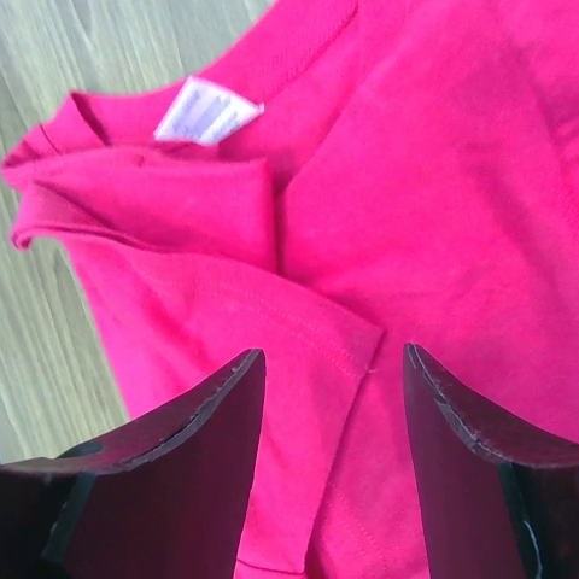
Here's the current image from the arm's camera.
If you were aiming the camera, would you swing it left or right to put the red fabric seen at (484, 181) dead centre?
Answer: right
Nudging the red fabric seen at (484, 181) so it sits nearer the image's vertical centre line means moving it which way, left or right?
Answer: left
